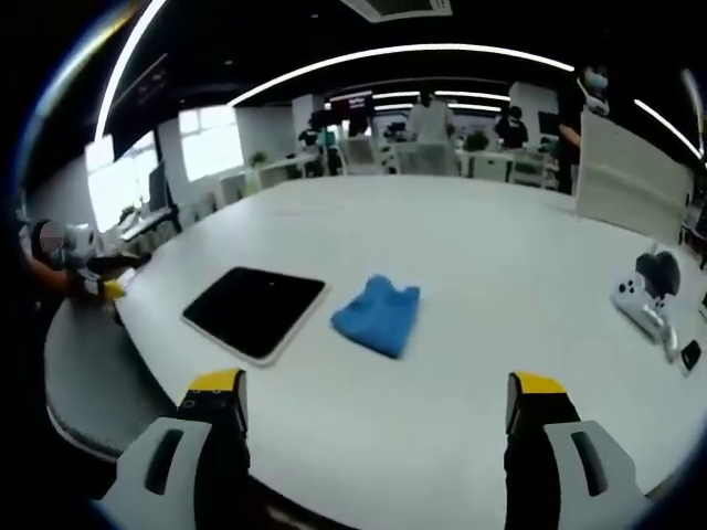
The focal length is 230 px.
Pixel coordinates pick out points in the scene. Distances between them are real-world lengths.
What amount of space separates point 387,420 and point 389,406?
14mm

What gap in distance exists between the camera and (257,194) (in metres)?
1.112

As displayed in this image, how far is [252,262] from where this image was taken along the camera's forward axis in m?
0.443

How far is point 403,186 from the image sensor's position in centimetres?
88.8

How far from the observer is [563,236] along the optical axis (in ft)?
1.414

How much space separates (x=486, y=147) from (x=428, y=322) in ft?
11.233

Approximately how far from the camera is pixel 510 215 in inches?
21.64

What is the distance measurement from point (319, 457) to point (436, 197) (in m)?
0.749

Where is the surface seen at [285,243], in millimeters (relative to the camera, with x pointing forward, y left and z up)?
(505, 184, 61)

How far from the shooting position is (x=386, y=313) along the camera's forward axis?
0.884ft

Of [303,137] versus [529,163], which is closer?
[529,163]

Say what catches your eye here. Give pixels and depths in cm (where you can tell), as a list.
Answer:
- blue cleaning cloth [377,315]: 26.8 cm
- white table [464,221]: 52.7 cm
- dark mirror [254,310]

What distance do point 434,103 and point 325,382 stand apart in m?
2.538

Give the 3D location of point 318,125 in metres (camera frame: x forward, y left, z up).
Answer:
(3.653, 0.891, 2.685)

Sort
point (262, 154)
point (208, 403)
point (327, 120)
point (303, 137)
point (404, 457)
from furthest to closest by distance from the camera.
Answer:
1. point (303, 137)
2. point (262, 154)
3. point (327, 120)
4. point (404, 457)
5. point (208, 403)

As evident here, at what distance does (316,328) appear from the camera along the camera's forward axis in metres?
0.278

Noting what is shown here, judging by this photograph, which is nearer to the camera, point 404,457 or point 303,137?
point 404,457

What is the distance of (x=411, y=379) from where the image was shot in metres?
0.207
